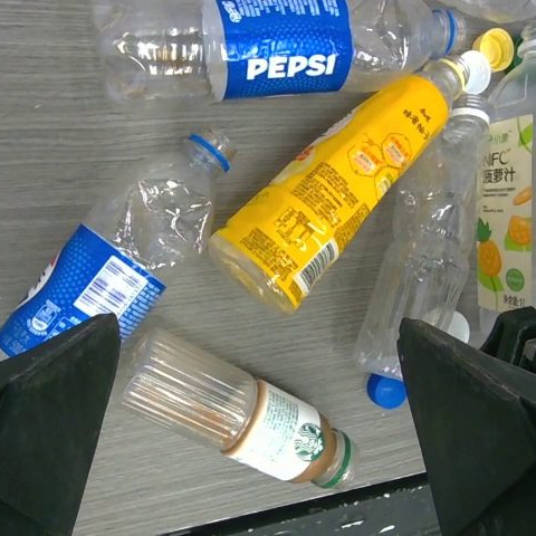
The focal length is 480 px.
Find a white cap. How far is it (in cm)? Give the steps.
Location: (477, 64)
Edges: (474, 50), (479, 93)
Span in the image = sqrt((479 - 474)^2 + (93 - 50)^2) = 43 px
True span: about 3.1 cm
Distance = focal length * true span / span in the image = 480 * 3.1 / 43 = 34.6 cm
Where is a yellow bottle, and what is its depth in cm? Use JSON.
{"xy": [284, 239], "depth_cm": 26.3}
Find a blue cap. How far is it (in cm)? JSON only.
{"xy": [385, 388], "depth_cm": 36.2}
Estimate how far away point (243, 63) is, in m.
0.264
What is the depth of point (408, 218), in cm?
32.9
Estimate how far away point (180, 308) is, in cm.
32.3
